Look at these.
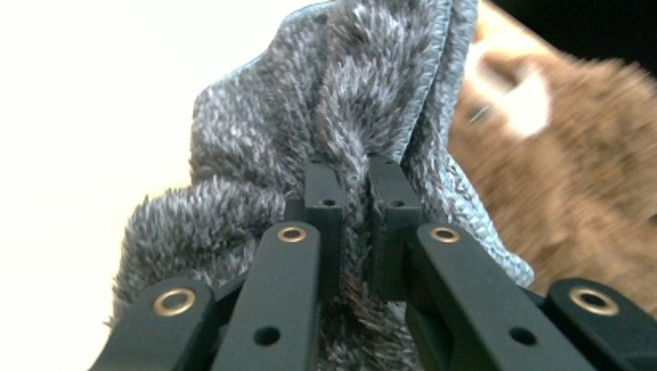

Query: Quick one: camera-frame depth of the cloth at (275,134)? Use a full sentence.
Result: The range from the camera to the cloth at (275,134) is 131 mm.
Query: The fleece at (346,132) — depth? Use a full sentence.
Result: Measured from the camera, the fleece at (346,132) is 108 mm away.
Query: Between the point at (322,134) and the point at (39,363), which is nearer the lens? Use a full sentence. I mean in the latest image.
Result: For the point at (39,363) versus the point at (322,134), closer to the camera is the point at (322,134).
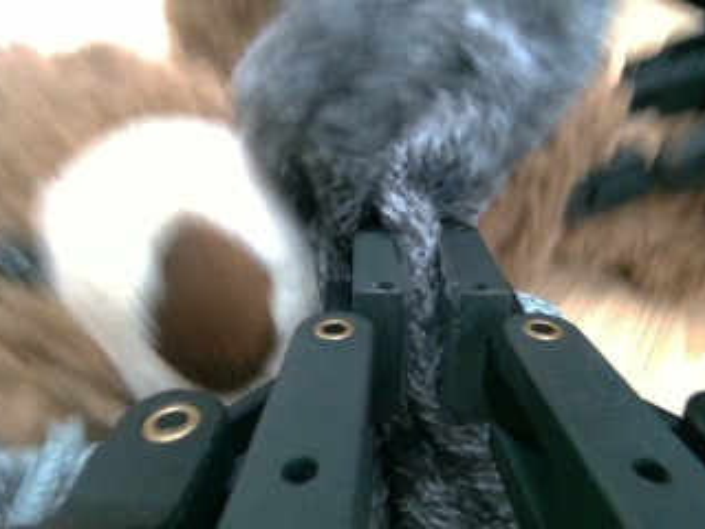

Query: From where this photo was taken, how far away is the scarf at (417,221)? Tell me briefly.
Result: The scarf at (417,221) is at a depth of 99 mm.
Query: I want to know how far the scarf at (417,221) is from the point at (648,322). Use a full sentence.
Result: The Euclidean distance from the scarf at (417,221) to the point at (648,322) measures 177 mm.
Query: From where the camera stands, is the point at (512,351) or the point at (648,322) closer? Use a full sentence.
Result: The nearer to the camera, of the point at (512,351) and the point at (648,322), is the point at (512,351).
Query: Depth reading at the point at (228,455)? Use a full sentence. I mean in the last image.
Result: The z-distance from the camera to the point at (228,455) is 64 mm.
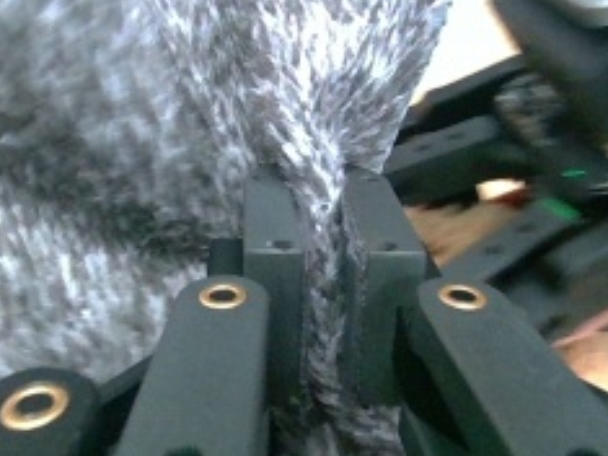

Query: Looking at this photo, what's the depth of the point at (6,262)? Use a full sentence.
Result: The point at (6,262) lies at roughly 112 mm from the camera.
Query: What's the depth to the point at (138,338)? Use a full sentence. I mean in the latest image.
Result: The camera sees the point at (138,338) at a depth of 115 mm.
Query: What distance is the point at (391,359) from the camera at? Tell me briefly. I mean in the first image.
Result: The point at (391,359) sits 97 mm from the camera.
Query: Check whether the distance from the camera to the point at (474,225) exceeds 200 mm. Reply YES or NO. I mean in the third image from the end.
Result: NO
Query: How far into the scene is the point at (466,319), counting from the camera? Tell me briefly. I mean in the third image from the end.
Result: The point at (466,319) sits 55 mm from the camera.
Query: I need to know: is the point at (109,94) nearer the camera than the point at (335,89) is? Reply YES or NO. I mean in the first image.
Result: NO
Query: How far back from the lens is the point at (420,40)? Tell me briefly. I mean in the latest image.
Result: The depth at the point at (420,40) is 107 mm.
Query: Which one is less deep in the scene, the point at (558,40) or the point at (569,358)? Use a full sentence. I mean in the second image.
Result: Of the point at (558,40) and the point at (569,358), the one in front from the camera's view is the point at (569,358).
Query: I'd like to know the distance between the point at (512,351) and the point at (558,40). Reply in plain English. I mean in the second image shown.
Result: Straight-line distance, the point at (512,351) to the point at (558,40): 68 mm.
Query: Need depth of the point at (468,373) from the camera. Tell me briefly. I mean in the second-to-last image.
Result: The point at (468,373) sits 85 mm from the camera.
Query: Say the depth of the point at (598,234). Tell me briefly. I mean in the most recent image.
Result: The depth of the point at (598,234) is 140 mm.
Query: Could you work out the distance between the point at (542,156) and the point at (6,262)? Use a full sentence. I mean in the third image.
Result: distance from the point at (542,156) to the point at (6,262) is roughly 139 mm
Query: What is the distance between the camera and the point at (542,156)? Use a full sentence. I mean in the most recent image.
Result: The point at (542,156) appears at a camera distance of 159 mm.
